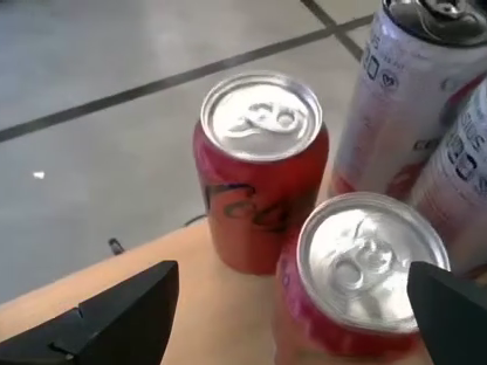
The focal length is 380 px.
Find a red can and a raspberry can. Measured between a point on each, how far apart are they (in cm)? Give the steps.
Red can: at (259, 133), depth ≈ 16.3 cm
Raspberry can: at (345, 323), depth ≈ 11.7 cm
Gap in the image plane ≈ 7.4 cm
Depth gap = 16.3 - 11.7 = 4.6 cm
Total distance = √(gap in the image plane² + depth gap²) = √(7.4² + 4.6²) = 8.7 cm
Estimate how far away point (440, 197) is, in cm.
16.5
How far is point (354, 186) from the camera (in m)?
0.235
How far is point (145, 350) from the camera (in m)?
0.084
